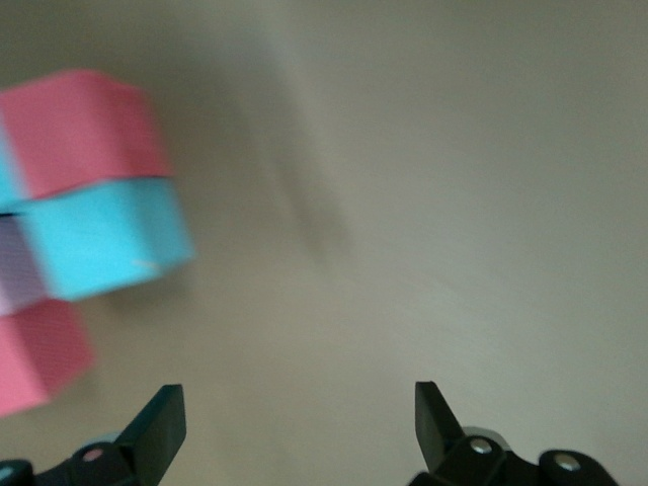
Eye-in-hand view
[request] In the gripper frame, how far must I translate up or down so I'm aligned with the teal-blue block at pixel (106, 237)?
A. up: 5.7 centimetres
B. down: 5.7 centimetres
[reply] A
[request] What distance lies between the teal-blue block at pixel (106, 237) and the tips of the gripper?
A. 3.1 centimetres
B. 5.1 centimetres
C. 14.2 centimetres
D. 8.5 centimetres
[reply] C
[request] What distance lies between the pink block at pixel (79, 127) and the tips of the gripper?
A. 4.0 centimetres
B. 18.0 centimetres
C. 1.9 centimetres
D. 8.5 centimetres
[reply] B
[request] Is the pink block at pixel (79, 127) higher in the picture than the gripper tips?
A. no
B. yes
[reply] B
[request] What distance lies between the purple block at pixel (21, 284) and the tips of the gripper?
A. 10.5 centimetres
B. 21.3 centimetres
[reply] B
